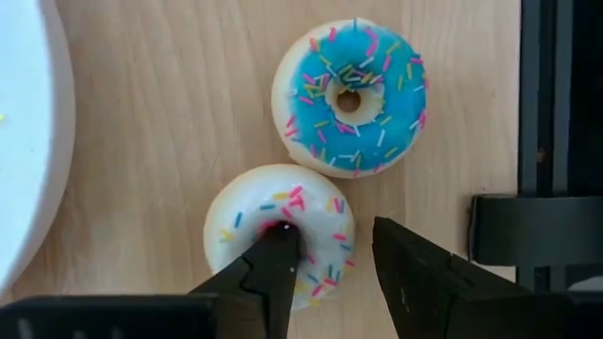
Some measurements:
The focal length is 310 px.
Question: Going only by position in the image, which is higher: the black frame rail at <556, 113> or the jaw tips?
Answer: The black frame rail at <556, 113>.

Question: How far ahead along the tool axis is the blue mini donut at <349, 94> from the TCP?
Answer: 0.6 cm.

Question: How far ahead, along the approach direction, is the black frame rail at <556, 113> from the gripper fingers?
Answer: 1.9 cm.

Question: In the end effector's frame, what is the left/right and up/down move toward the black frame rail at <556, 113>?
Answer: 8.5 cm to the right / 3.7 cm up.

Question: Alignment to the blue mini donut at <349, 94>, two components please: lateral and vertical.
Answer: 0.5 cm to the right / 4.5 cm up.

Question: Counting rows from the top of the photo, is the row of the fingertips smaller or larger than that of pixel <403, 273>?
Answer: Smaller.

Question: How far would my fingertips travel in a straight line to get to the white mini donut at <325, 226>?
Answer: 1.4 cm.

